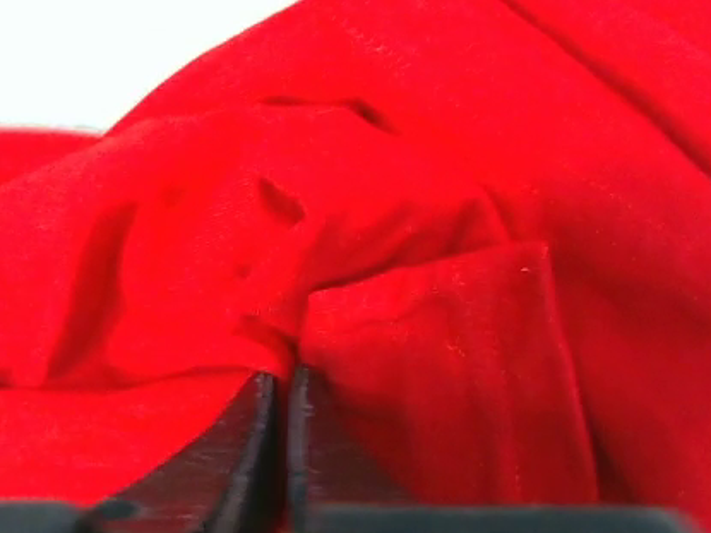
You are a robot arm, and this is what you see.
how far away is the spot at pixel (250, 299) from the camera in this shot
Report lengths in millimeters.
132 millimetres
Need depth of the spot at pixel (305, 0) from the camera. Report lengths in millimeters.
137 millimetres
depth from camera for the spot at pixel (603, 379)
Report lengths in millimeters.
132 millimetres
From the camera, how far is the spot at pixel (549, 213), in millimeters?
131 millimetres
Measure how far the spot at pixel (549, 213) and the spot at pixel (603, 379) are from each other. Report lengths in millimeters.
34 millimetres
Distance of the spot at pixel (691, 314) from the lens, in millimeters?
128 millimetres
